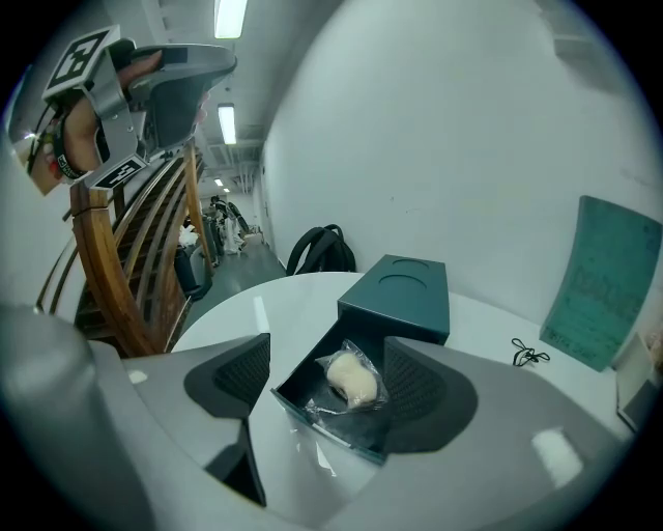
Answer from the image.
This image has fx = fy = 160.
Can you tell me whether point <287, 297> or point <197, 189> is closer to the camera?
Point <287, 297> is closer.

Based on this photo, what's the distance between point <439, 312> and point <197, 189>? Give it in m.
That's roughly 3.049 m.

Tell me how far into the scene point <408, 161> sits, measured from the camera. Give it in m.
I'd say 0.367 m.

How far back from the lens is point <220, 161>? Give it in m.
Its depth is about 2.873 m.

